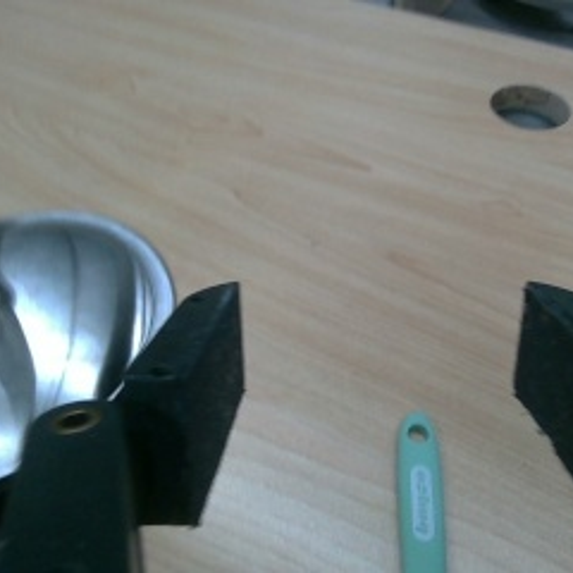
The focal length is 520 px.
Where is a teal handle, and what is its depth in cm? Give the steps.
Location: (421, 483)
Endpoints: (400, 493), (443, 491)
Size in pixels = √((443 − 400)² + (493 − 491)²) = 43 px
Actual size ≈ 1.5 cm
Depth = focal length × actual size ÷ size in pixels = 520 × 1.5 ÷ 43 = 18.1 cm
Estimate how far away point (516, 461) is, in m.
0.19
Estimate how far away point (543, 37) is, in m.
1.61
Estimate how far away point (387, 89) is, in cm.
33.9
